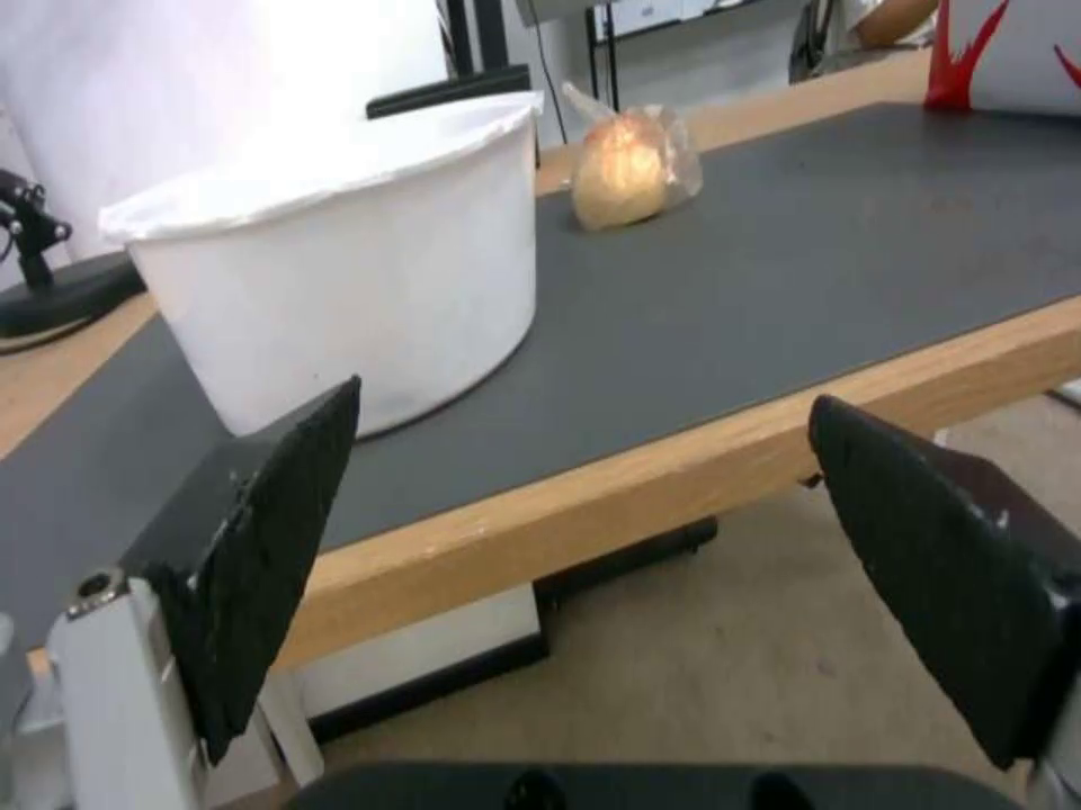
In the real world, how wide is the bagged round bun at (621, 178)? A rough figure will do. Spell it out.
Seventy millimetres.
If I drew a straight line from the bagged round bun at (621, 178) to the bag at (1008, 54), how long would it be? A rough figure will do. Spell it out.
Three hundred forty-four millimetres.
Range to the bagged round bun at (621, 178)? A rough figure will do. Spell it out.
Four hundred twenty-five millimetres.
